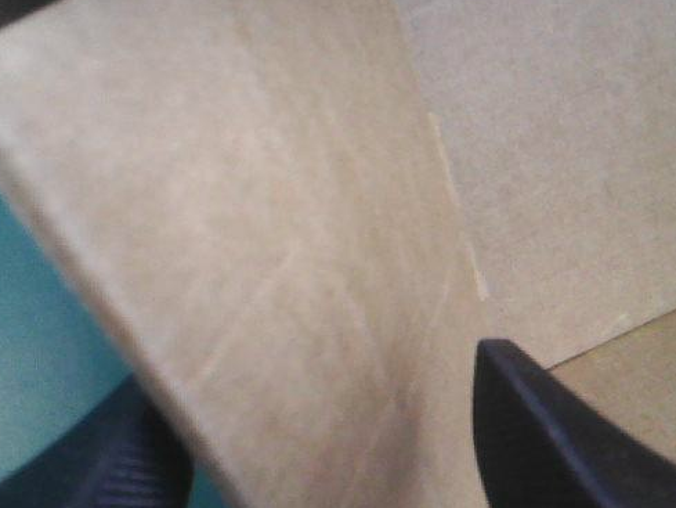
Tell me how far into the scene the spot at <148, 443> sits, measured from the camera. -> Its depth is about 9.5 cm.
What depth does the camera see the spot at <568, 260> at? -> The spot at <568, 260> sits about 23.4 cm away.
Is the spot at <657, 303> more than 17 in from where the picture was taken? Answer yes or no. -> No.
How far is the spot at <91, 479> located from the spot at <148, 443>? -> Straight line: 1.7 cm.
